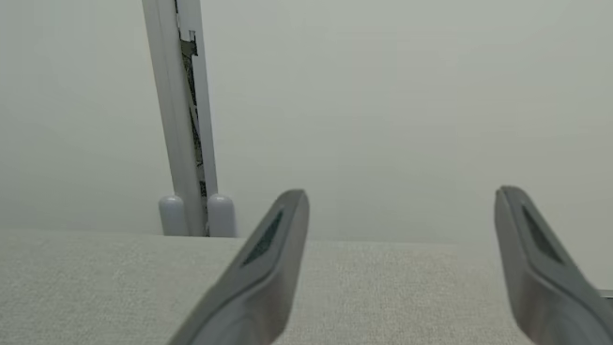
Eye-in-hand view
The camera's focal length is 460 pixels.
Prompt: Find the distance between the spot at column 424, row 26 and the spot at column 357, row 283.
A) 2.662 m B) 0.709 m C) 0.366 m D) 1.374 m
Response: C) 0.366 m

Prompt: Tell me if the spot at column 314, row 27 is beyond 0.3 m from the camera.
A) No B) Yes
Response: B) Yes

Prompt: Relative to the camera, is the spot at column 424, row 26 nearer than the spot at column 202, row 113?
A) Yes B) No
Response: A) Yes

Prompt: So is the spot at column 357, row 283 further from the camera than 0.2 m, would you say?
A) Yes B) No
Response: A) Yes

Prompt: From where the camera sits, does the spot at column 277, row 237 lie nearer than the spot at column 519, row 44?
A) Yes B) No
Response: A) Yes

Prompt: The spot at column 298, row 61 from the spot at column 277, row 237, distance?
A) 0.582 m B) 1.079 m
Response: A) 0.582 m

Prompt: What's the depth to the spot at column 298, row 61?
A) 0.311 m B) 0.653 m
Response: B) 0.653 m

